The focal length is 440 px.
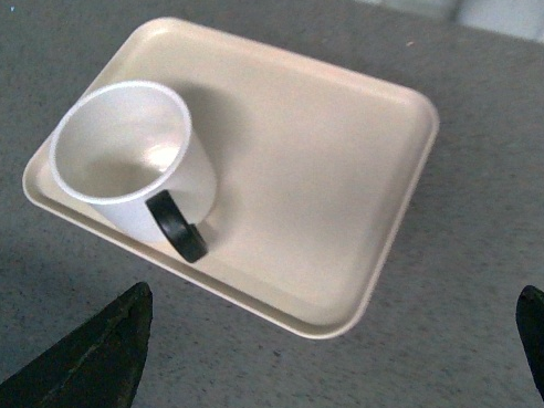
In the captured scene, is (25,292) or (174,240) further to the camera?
(25,292)

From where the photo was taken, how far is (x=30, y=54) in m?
0.470

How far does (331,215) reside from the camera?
1.112 feet

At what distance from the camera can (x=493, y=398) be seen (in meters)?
0.268

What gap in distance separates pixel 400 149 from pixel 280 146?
100mm

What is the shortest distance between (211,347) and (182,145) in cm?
14.0

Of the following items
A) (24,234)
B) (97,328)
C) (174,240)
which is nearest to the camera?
(97,328)

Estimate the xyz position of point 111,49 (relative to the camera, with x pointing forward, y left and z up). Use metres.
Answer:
(0.458, 0.165, 0.159)

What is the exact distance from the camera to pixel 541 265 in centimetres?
29.9

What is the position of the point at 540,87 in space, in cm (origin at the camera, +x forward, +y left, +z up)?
(36.5, -23.3, 10.1)

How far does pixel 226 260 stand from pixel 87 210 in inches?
5.07

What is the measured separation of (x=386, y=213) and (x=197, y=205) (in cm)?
14.2

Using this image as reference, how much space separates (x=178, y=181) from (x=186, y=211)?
0.031m

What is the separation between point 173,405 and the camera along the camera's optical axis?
0.295m

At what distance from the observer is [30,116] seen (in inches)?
16.94

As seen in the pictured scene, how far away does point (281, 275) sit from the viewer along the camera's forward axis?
323 millimetres

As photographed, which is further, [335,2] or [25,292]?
[335,2]

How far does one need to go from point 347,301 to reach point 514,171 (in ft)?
0.554

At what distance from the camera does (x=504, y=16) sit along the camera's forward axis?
0.373m

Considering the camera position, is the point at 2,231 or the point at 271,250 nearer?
the point at 271,250

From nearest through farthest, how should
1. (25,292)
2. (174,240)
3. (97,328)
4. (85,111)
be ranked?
(97,328), (174,240), (85,111), (25,292)

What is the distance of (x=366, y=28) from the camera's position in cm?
42.3

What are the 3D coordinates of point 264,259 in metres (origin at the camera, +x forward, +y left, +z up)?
(0.330, 0.005, -0.041)
